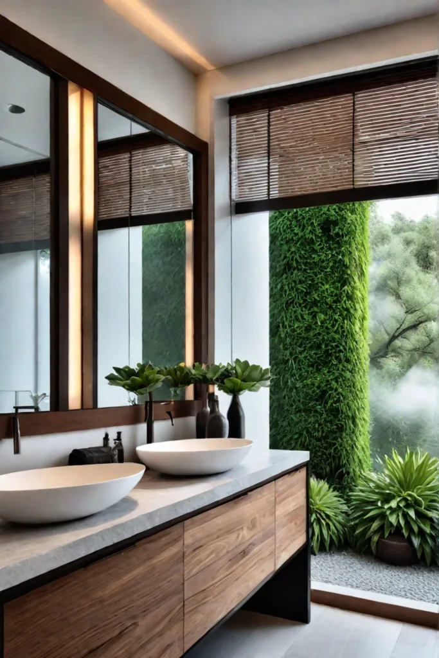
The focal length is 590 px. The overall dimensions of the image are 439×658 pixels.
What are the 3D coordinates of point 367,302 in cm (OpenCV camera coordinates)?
(108, -19, 429)

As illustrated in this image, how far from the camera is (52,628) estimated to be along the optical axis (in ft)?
4.15

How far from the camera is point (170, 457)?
1.98 m

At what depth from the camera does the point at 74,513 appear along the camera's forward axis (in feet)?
4.63

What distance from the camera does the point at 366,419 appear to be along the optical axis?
4270 mm

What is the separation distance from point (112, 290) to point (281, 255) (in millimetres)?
2212

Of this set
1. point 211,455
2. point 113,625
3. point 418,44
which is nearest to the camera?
point 113,625

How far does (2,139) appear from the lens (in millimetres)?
2023

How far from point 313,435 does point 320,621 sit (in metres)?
1.74

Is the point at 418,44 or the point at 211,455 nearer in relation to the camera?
the point at 211,455

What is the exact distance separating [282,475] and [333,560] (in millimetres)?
1544

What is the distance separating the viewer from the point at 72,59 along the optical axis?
238 centimetres

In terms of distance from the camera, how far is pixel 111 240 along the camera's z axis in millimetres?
2557

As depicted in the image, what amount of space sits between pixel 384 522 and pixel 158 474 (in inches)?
80.7

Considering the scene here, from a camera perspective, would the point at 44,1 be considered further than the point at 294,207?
No

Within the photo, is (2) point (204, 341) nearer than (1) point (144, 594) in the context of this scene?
No

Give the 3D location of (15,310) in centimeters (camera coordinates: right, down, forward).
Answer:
(-71, -7, 206)

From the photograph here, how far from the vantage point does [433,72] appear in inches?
115

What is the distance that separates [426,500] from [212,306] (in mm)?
1801

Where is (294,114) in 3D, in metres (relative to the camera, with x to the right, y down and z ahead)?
(0.41, -1.19, 3.26)

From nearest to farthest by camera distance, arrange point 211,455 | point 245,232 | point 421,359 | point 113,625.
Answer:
point 113,625, point 211,455, point 245,232, point 421,359

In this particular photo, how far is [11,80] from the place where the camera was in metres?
2.09

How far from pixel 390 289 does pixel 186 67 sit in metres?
2.21
